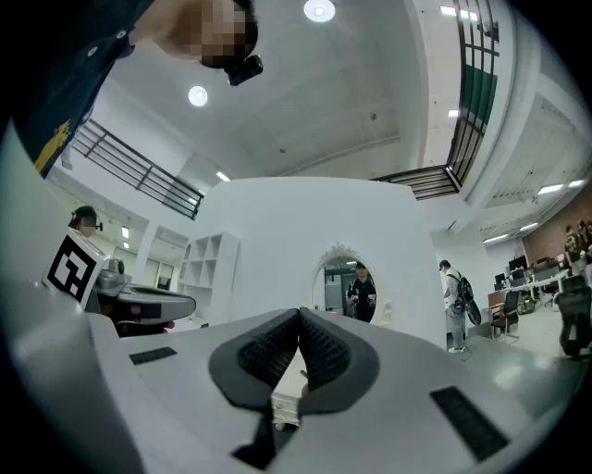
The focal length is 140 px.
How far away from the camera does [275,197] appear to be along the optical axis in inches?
70.67

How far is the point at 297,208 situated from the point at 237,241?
2.941 ft

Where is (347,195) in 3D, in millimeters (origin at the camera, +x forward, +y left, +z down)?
(1280, -478, -413)

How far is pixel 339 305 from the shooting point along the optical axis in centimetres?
98.3

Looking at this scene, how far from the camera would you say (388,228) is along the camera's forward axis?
3.245 ft

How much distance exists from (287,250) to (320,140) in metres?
4.759

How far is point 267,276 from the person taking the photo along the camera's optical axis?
4.423 ft

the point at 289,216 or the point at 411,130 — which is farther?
the point at 411,130

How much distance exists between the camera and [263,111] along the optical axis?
3405mm

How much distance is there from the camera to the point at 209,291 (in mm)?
1423

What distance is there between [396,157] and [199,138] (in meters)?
7.031

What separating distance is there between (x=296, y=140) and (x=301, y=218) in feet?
14.394

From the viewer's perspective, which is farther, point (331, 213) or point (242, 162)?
point (242, 162)

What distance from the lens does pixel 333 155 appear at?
483.4 cm

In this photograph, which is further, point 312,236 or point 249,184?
point 249,184

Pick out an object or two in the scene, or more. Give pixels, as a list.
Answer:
- backpack (455, 306)

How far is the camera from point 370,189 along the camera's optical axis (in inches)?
47.04

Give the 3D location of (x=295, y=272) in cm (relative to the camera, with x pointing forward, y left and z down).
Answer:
(121.8, 2.0, 30.2)
